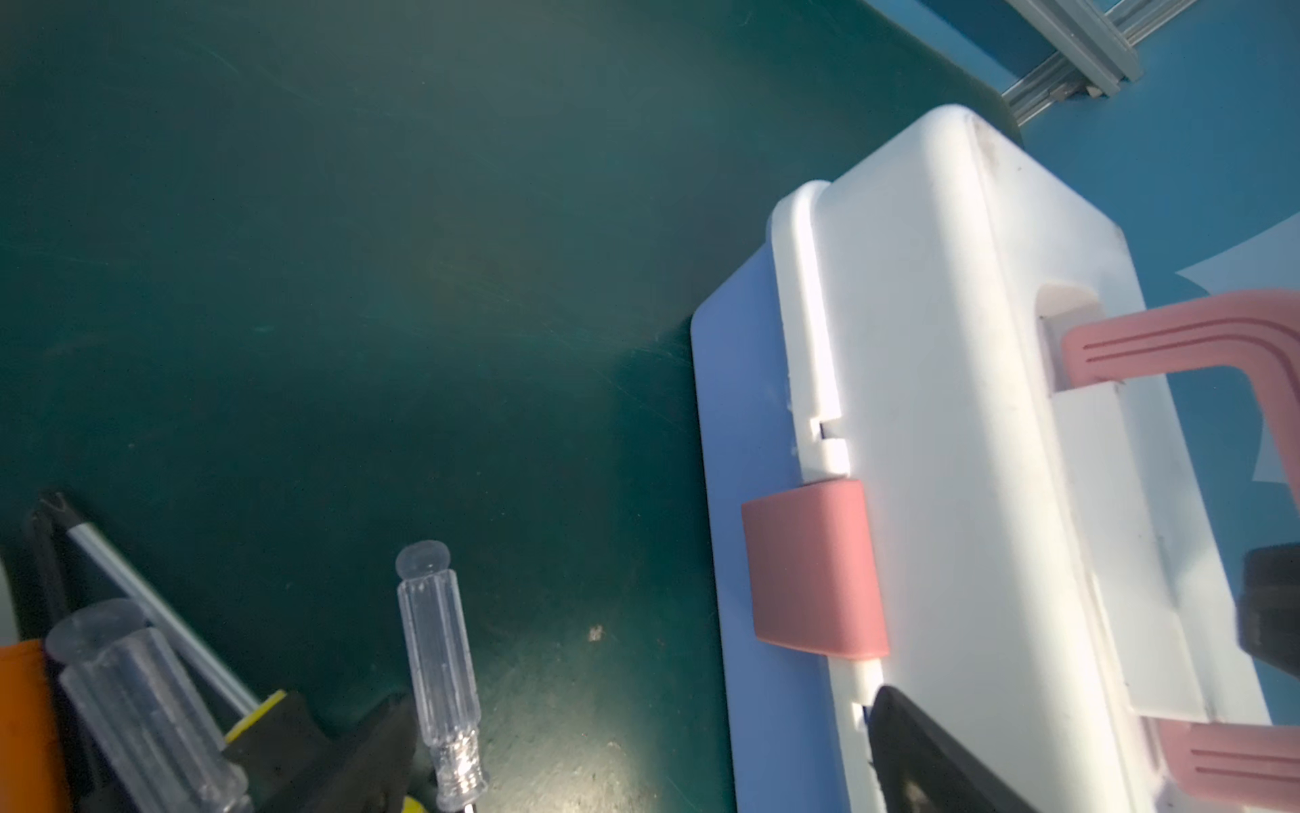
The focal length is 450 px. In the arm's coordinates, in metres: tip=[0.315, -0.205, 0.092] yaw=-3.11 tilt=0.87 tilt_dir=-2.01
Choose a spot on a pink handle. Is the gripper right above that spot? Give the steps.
Pink handle: at (1144, 337)
Going straight down, the gripper lands at: (530, 650)
Gap right in the picture ≈ 0.139 m
Gap up in the picture ≈ 0.086 m
Picture right, in the arm's axes = (cos(yaw), sin(yaw)) = (cos(-3.11), sin(-3.11)) = (-1.000, -0.032)
Picture up, in the arm's axes = (-sin(yaw), cos(yaw)) = (0.032, -1.000)
Move = gap right * picture right + gap up * picture up = 0.139 * (-1.000, -0.032) + 0.086 * (0.032, -1.000) = (-0.136, -0.090) m
Target = tip + move = (0.315, -0.205) + (-0.136, -0.090) = (0.179, -0.295) m
Length of the move = sqrt((-0.136)^2 + (-0.090)^2) = 0.163 m
Lined up (within 0.02 m)? 0.163 >= 0.02, so no
